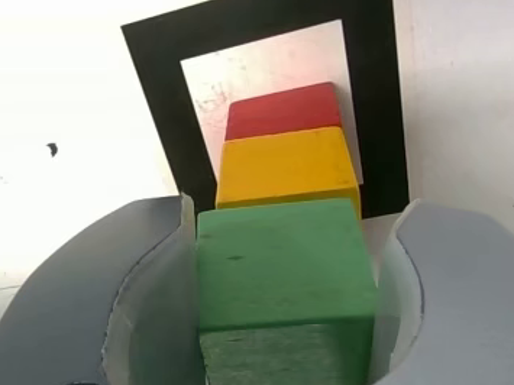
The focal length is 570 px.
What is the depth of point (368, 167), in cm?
23.8
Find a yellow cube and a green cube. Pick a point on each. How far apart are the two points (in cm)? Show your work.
Yellow cube: pixel (294, 167), depth ≈ 16.5 cm
Green cube: pixel (288, 291), depth ≈ 12.0 cm
Difference in the image plane ≈ 3.5 cm
Depth difference = 16.5 - 12.0 = 4.5 cm
Straight-line distance = √(difference in the image plane² + depth difference²) = √(3.5² + 4.5²) = 5.7 cm
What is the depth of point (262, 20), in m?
0.207
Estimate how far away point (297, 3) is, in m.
0.202
